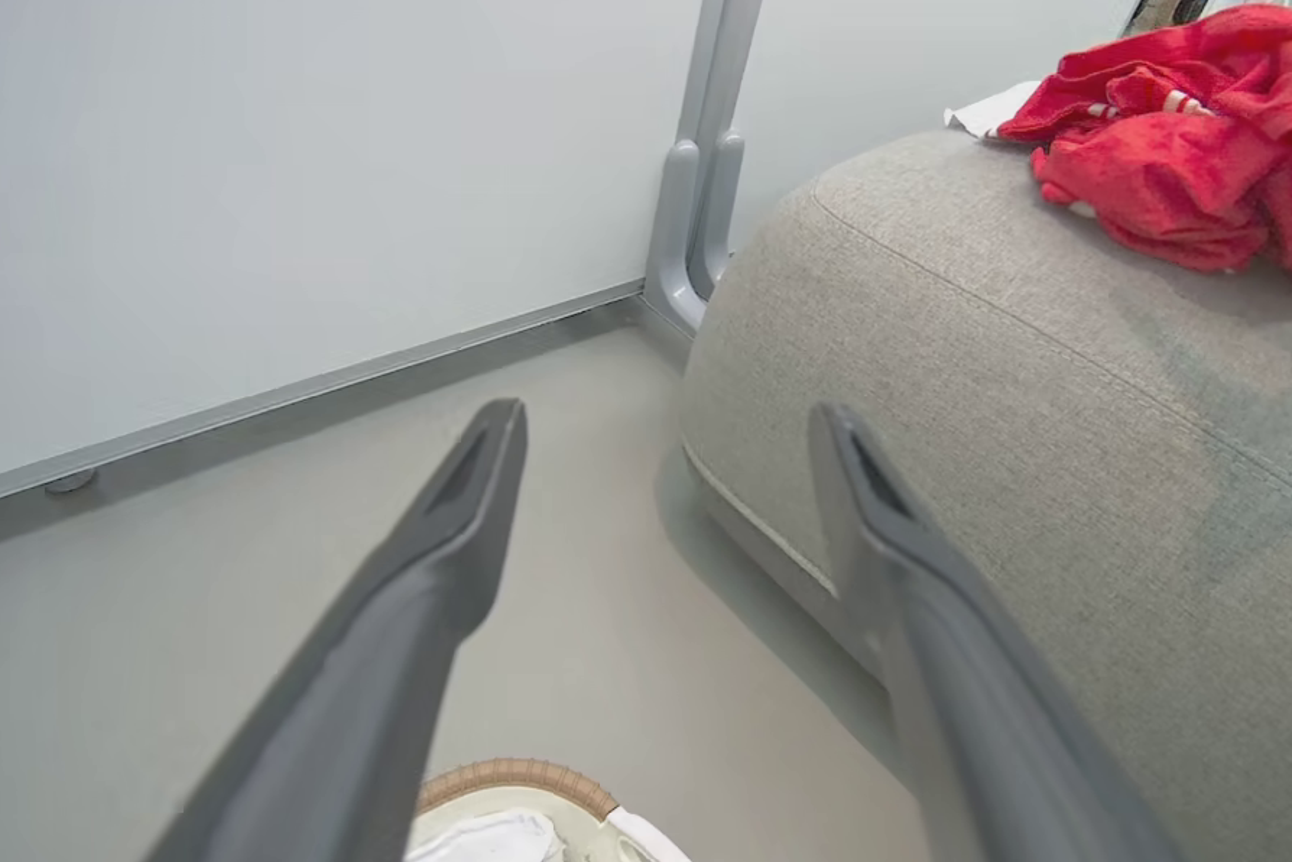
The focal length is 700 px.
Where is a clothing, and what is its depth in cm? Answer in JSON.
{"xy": [1240, 133], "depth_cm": 33.4}
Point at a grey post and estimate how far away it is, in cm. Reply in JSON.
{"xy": [711, 178], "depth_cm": 76.8}
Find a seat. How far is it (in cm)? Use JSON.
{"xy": [1096, 466], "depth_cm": 33.3}
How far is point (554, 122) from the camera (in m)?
0.60
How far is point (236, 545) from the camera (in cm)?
54.0
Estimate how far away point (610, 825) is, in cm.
31.1
